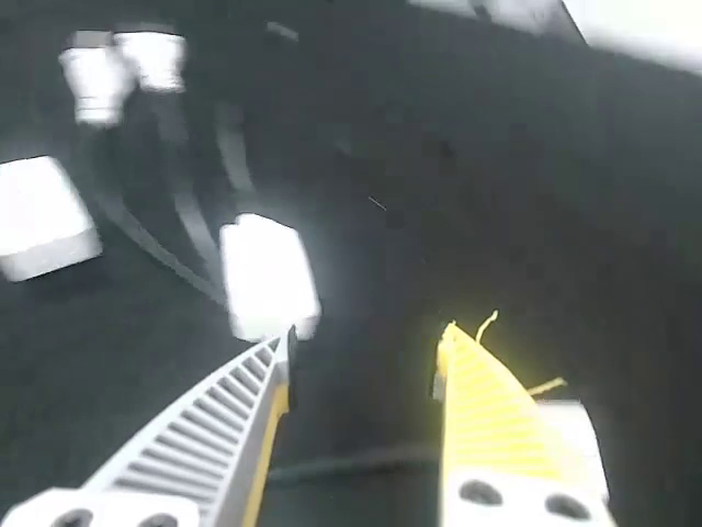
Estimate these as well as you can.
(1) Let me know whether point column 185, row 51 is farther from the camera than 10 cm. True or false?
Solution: true
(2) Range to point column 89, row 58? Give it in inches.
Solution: Approximately 10.9 in.
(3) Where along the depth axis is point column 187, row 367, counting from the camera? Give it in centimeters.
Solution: Somewhere near 19.4 cm.
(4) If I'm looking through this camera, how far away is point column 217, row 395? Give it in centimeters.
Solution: Point column 217, row 395 sits about 9.6 cm away.
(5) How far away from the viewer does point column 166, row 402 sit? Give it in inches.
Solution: It's 7.3 in away.
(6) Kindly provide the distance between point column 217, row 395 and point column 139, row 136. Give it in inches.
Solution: About 7.7 in apart.
